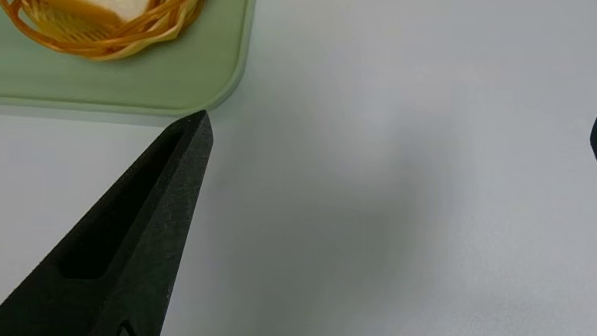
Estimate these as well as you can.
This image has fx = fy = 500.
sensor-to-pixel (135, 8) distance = 24.3 cm
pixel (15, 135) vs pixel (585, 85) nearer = pixel (585, 85)
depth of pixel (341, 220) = 25.1 cm
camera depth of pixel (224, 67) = 27.5 cm
